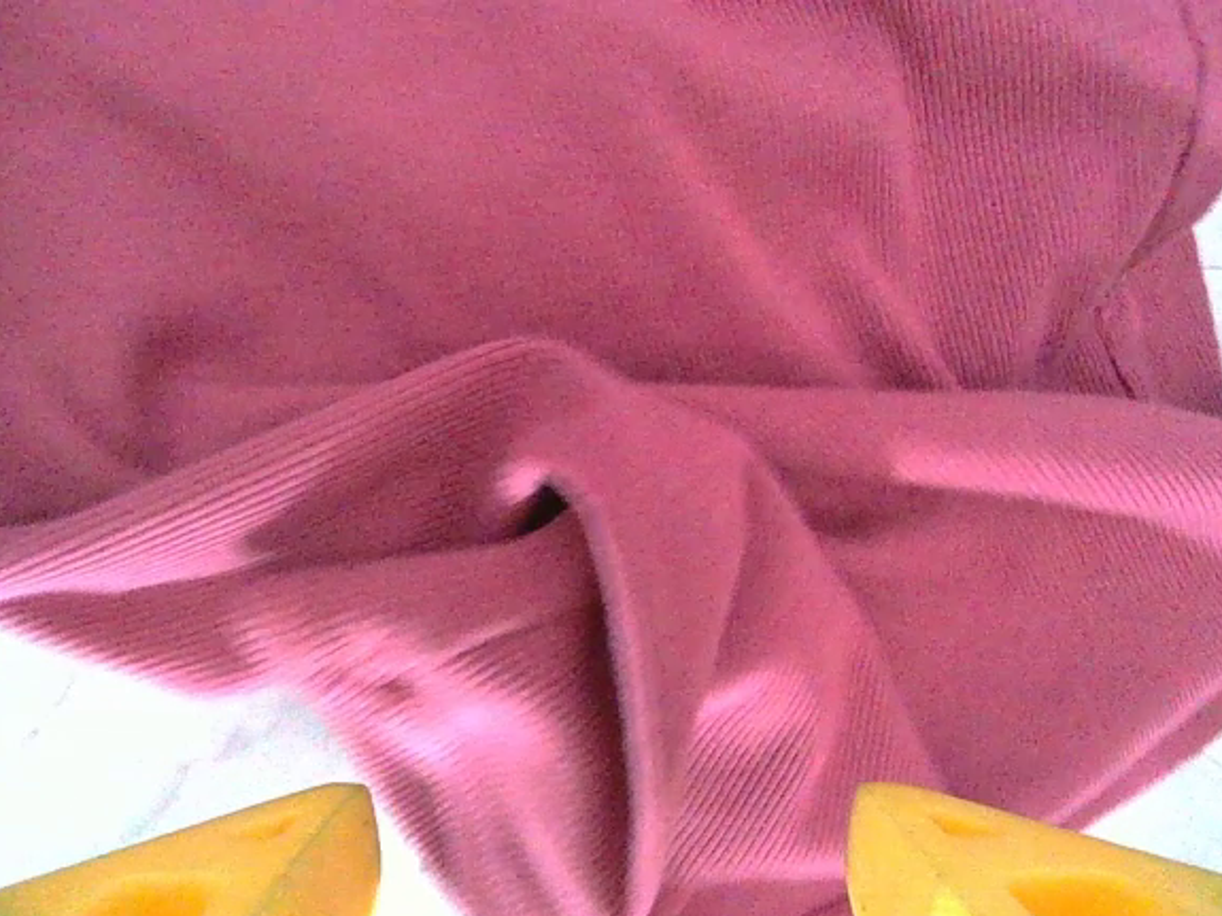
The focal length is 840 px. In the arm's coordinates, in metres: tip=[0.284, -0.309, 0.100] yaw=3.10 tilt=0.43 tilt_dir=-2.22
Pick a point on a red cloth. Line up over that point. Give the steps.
Red cloth: at (683, 413)
Going straight down, the gripper lands at: (543, 702)
Offset right in the picture ≈ 0.028 m
Offset up in the picture ≈ 0.047 m
Picture right, in the arm's axes = (cos(yaw), sin(yaw)) = (cos(3.10), sin(3.10)) = (-0.999, 0.042)
Picture up, in the arm's axes = (-sin(yaw), cos(yaw)) = (-0.042, -0.999)
Move = offset right × picture right + offset up × picture up = 0.028 × (-0.999, 0.042) + 0.047 × (-0.042, -0.999) = (-0.030, -0.046) m
Goal = tip + move = (0.284, -0.309) + (-0.030, -0.046) = (0.254, -0.355) m
Distance to move = √((-0.030)² + (-0.046)²) = 0.055 m
Lined up before the move (within 0.02 m)? 0.055 ≥ 0.02, so no
